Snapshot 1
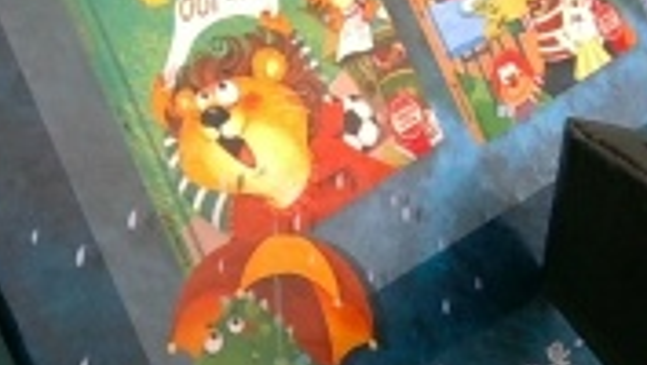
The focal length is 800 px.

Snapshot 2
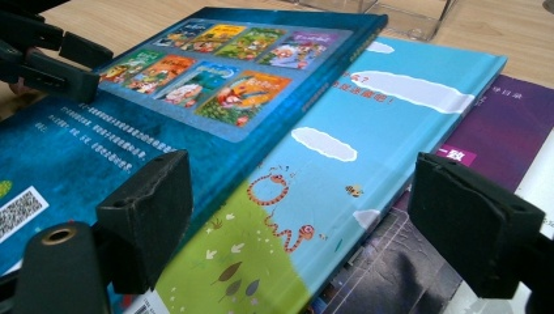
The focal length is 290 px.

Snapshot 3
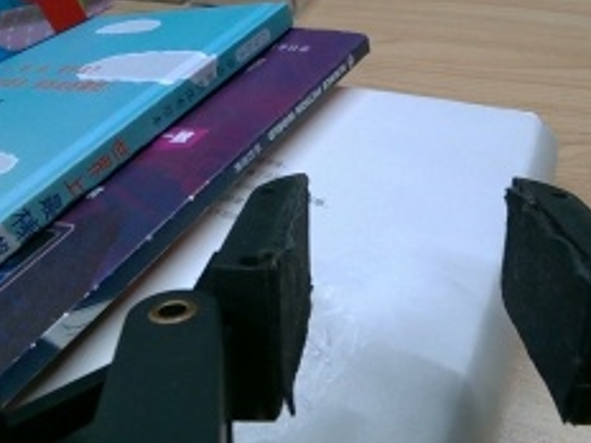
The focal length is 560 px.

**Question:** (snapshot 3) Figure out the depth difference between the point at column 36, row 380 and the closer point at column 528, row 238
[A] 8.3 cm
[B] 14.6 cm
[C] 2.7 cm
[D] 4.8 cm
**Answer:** [D] 4.8 cm

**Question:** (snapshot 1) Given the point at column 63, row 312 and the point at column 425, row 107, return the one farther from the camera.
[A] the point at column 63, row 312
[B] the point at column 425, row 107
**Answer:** [B] the point at column 425, row 107

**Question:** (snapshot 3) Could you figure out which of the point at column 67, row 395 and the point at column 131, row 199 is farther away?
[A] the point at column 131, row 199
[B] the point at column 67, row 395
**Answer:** [A] the point at column 131, row 199

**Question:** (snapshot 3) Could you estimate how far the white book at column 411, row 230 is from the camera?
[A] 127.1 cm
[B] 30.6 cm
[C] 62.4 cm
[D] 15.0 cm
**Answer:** [D] 15.0 cm

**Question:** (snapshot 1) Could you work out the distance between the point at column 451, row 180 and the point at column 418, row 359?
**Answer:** 2.2 cm

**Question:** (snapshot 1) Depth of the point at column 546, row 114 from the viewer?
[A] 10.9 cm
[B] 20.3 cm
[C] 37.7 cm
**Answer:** [A] 10.9 cm

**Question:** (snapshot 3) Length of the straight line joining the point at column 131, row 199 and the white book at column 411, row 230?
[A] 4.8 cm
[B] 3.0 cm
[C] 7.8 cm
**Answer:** [C] 7.8 cm

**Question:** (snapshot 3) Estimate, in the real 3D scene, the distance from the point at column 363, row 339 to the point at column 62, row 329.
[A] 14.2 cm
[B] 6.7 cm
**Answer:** [B] 6.7 cm

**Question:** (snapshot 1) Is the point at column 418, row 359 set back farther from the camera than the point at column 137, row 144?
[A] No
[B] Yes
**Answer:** [B] Yes

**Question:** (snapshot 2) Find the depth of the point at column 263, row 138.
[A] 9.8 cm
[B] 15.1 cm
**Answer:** [B] 15.1 cm

